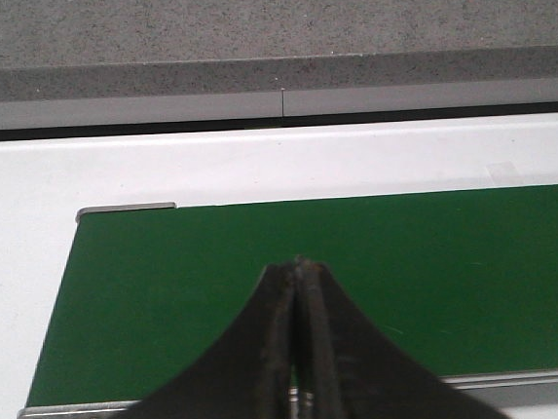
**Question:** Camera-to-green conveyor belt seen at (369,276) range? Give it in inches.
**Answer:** 13.6

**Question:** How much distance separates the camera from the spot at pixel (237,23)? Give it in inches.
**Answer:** 20.3

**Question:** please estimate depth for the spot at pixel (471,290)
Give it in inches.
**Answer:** 13.2

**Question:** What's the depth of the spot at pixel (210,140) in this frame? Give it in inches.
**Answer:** 21.2

